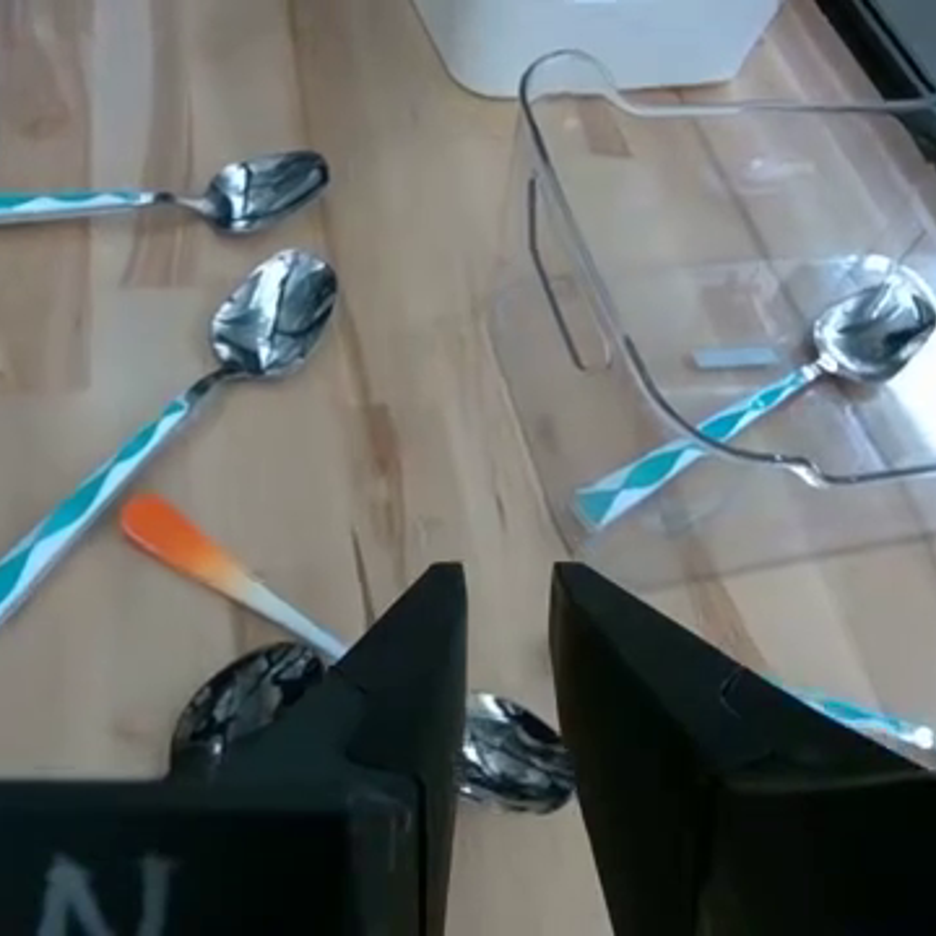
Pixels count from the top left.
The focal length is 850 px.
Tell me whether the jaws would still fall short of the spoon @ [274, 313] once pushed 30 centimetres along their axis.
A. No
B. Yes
A
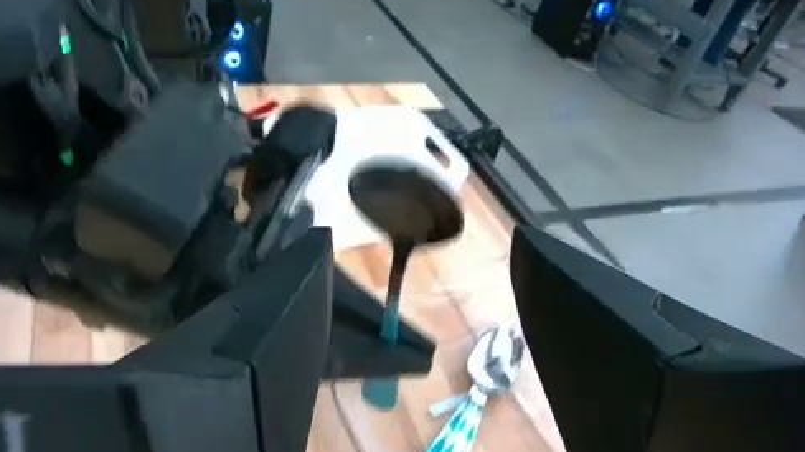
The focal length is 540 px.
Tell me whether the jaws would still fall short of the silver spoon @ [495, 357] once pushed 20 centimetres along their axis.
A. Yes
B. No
A
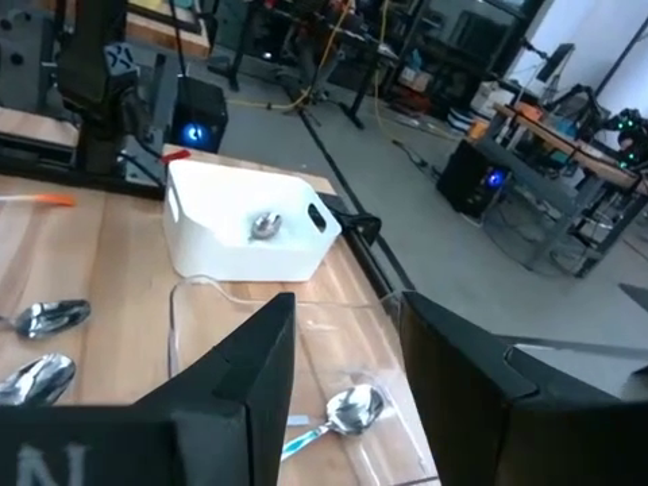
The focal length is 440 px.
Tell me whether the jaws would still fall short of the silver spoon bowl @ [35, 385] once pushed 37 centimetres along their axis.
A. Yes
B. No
B
